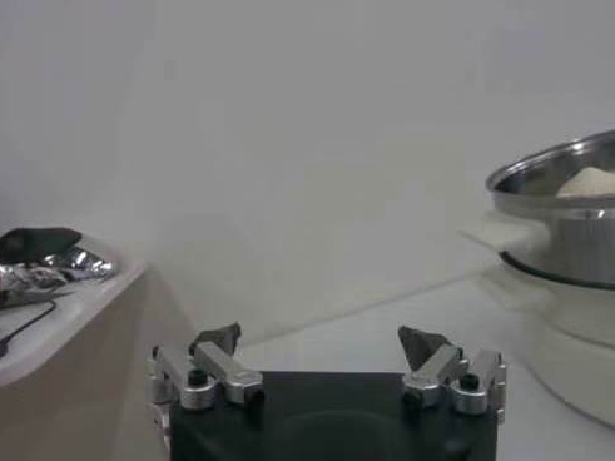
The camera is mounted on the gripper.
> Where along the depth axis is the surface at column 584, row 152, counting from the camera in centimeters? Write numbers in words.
Forty-seven centimetres.
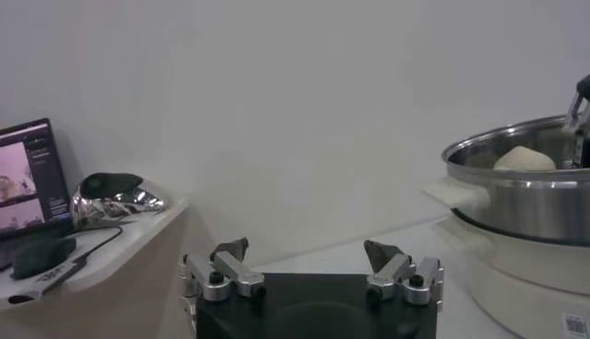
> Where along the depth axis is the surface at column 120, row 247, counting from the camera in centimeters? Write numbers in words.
Forty-six centimetres.
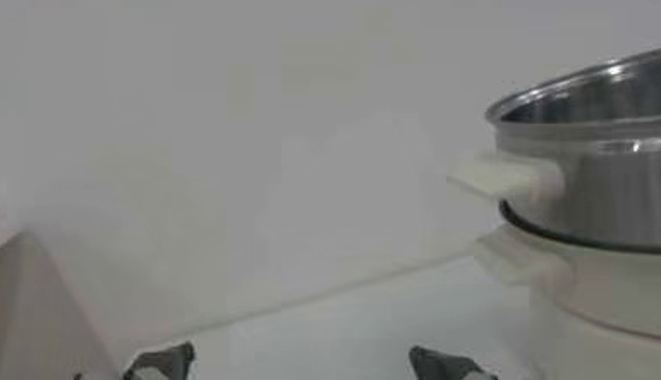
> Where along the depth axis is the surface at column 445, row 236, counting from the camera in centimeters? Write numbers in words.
Seventy-five centimetres.
